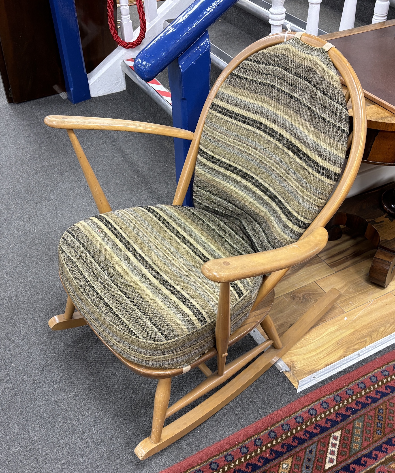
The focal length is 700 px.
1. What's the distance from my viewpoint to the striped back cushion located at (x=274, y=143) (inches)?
Around 57.4 inches.
